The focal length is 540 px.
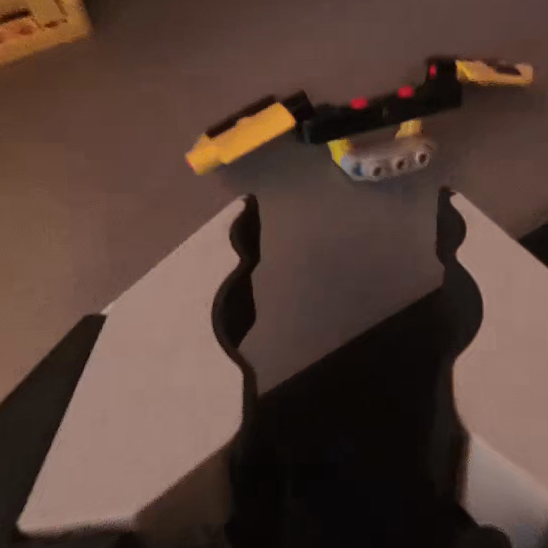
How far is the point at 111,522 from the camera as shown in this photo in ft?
0.219

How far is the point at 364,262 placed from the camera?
7.04 inches

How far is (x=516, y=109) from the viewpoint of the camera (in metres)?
0.192

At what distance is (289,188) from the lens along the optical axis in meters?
0.182

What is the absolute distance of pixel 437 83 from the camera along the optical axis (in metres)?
0.168

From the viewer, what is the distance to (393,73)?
19.3 centimetres
